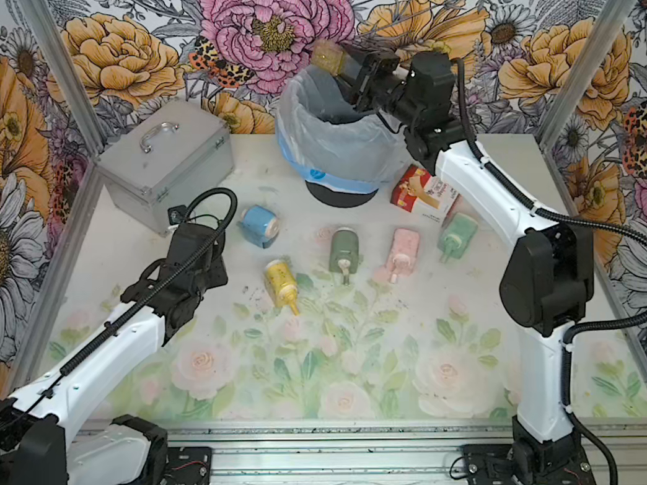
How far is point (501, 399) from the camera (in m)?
0.830
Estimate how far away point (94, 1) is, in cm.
98.2
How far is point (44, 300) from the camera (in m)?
0.996
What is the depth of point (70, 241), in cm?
108.5
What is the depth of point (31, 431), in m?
0.433
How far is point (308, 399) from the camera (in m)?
0.829
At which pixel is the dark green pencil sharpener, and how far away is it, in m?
(345, 257), 0.928 m
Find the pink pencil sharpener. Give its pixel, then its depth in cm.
(401, 260), 93.8 cm
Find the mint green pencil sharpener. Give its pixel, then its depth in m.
(455, 238), 0.961 m
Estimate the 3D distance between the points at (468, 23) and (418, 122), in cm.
44.4
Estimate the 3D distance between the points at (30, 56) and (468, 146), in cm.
89.5
